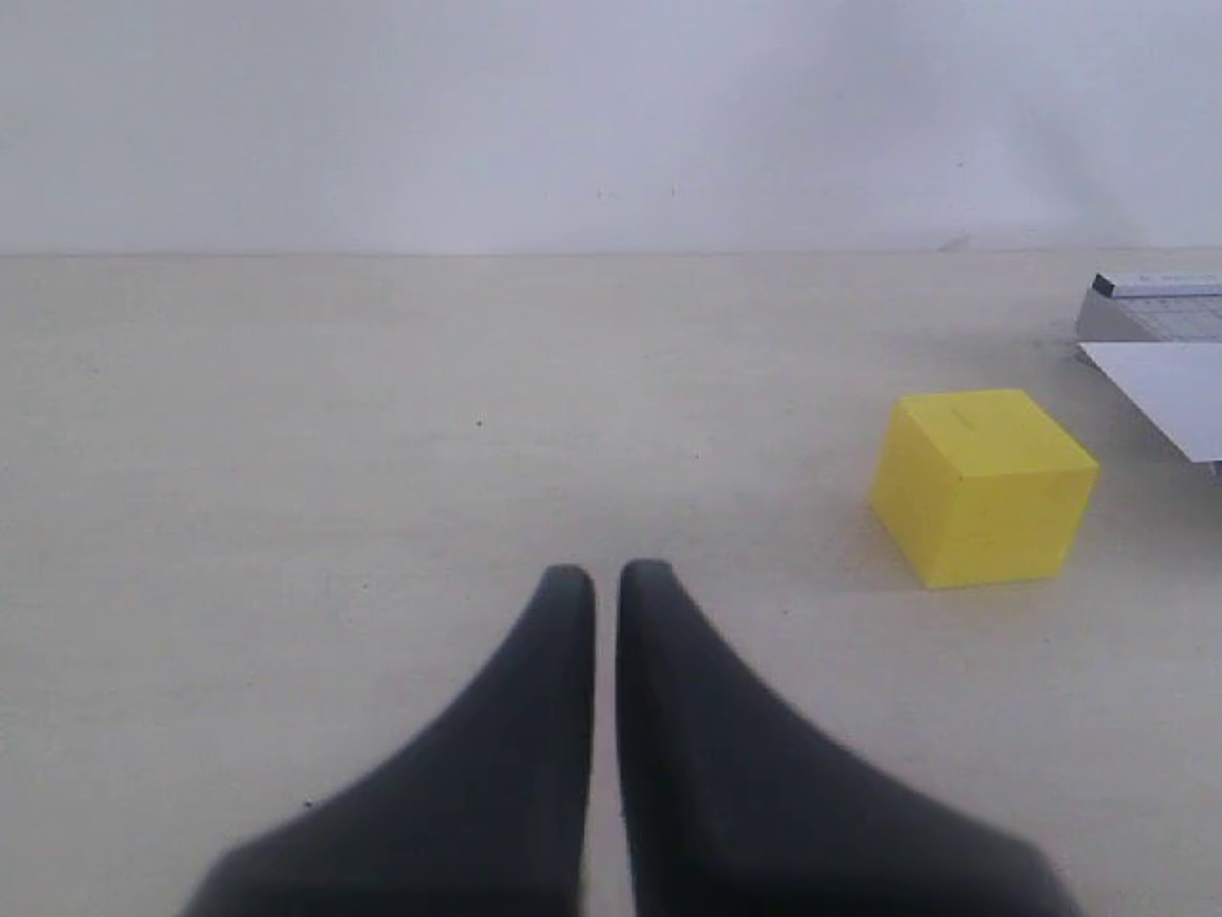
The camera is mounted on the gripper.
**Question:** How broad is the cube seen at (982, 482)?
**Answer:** My estimate is 9.2 cm.

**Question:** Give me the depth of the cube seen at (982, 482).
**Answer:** Somewhere near 36.4 cm.

